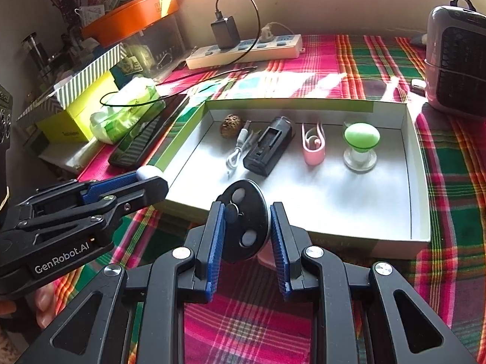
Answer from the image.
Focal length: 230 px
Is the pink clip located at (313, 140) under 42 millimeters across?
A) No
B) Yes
B
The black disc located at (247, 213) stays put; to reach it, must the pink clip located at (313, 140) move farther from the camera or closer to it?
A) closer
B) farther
A
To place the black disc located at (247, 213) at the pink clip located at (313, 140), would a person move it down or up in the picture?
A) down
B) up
B
